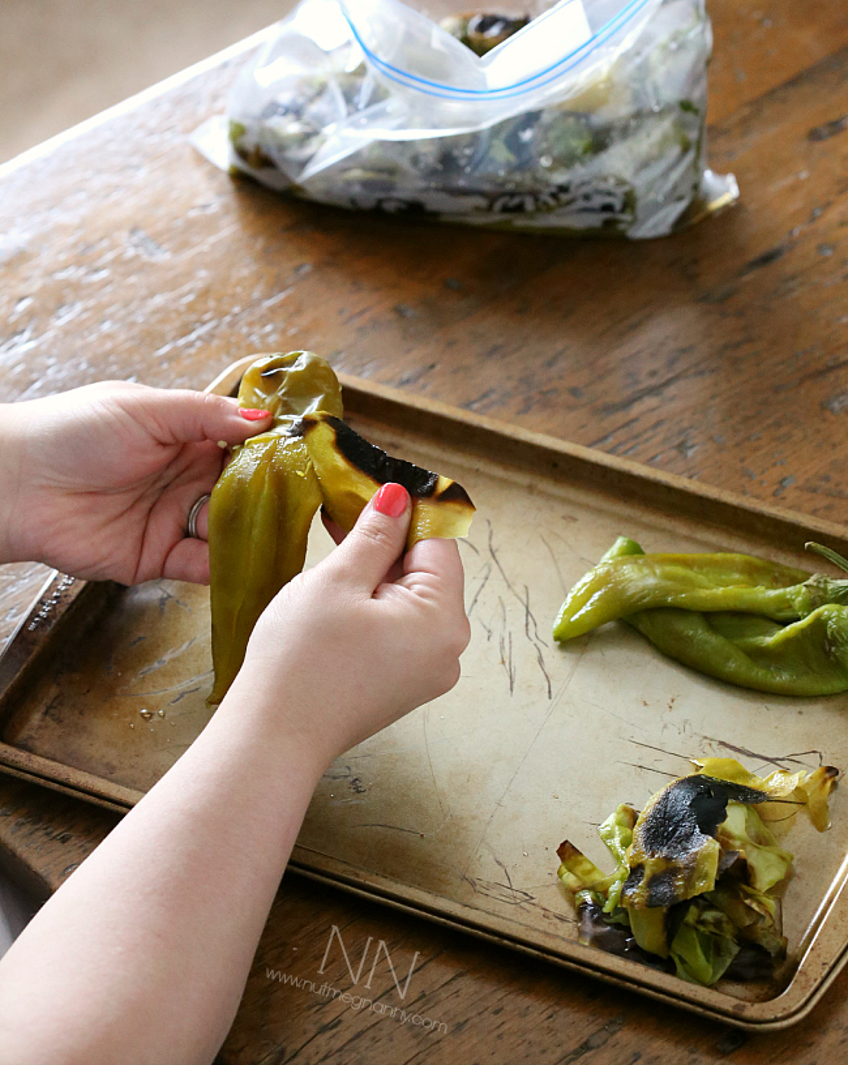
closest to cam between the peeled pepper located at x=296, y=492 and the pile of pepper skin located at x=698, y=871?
The pile of pepper skin sits closer.
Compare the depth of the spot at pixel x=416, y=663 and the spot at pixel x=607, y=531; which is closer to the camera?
The nearer one is the spot at pixel x=416, y=663.
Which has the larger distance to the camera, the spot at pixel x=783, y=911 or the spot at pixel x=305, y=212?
I'd go with the spot at pixel x=305, y=212.
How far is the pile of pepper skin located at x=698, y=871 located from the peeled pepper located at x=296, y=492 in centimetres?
25.3 cm
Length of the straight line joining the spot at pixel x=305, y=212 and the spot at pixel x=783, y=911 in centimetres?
Close to 55.7 cm.
